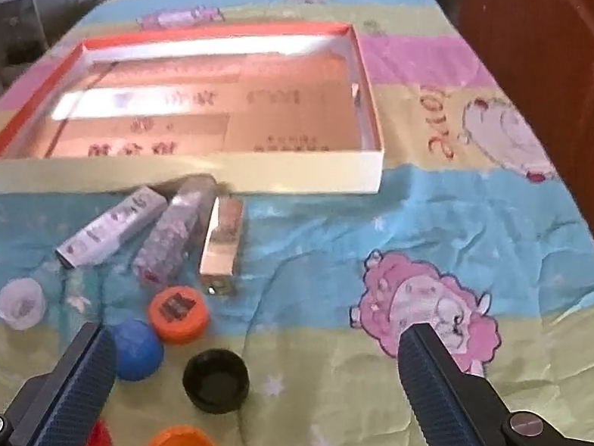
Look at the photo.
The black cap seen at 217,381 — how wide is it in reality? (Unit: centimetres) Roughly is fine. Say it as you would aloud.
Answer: three centimetres
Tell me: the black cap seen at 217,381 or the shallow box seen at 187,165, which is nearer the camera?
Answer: the black cap
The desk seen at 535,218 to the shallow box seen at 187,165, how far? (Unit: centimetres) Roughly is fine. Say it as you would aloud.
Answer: twenty-four centimetres
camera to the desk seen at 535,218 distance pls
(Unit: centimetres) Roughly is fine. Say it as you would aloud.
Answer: twenty-eight centimetres
